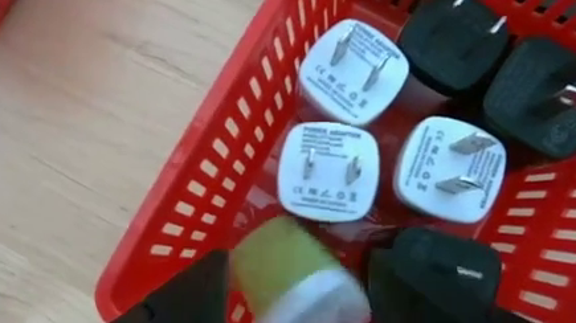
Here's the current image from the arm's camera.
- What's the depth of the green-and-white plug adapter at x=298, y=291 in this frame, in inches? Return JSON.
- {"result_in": 4.1}
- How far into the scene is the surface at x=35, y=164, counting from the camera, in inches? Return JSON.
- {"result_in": 6.4}
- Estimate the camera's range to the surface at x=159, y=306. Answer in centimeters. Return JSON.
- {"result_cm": 7.0}
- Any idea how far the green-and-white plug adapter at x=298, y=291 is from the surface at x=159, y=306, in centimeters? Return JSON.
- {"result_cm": 4.2}
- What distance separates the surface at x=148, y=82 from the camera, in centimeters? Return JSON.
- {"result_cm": 17.0}
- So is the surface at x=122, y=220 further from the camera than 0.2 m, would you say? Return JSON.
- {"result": false}
